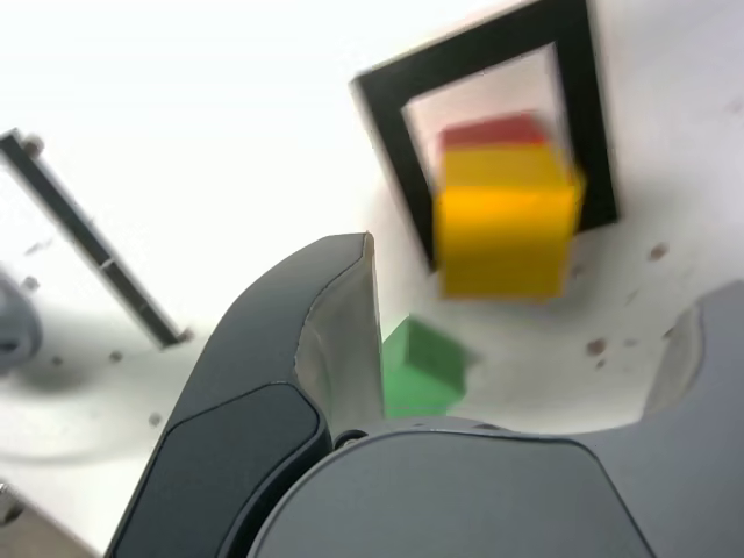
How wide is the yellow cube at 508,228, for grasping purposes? roughly 4.2 cm
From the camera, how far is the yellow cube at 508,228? It's about 13.9 cm away.
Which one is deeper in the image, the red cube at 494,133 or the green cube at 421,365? I think the green cube.
